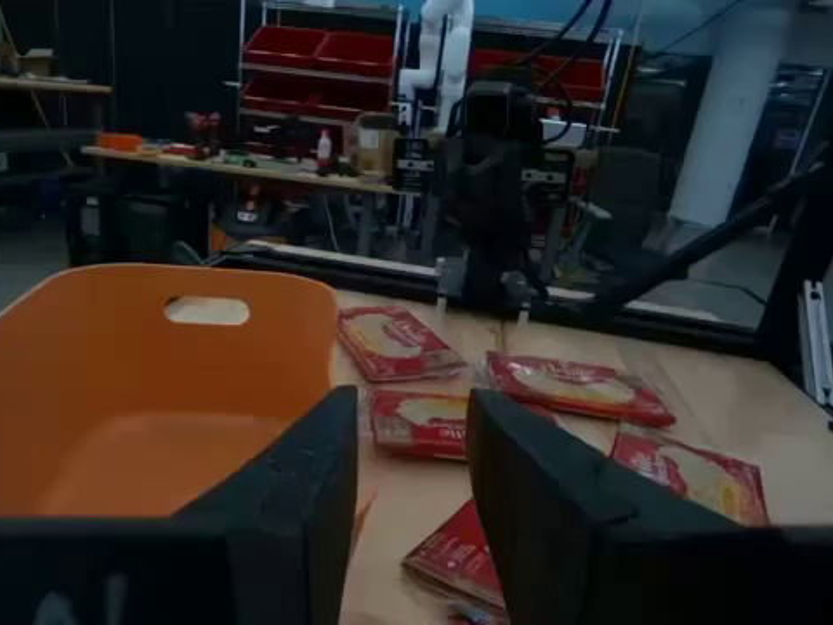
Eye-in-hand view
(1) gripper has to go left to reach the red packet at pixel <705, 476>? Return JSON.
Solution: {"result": false}
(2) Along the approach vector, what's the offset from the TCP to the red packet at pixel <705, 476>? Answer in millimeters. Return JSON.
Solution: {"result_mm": 255}
